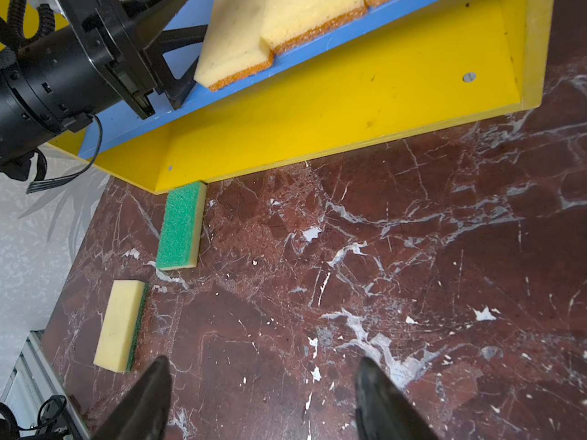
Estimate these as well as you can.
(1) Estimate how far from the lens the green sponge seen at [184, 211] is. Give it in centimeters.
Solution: 44.7
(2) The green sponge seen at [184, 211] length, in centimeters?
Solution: 11.6
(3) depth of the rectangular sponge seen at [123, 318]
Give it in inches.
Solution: 17.6
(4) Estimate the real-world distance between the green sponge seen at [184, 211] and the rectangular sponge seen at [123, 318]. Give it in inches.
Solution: 6.8
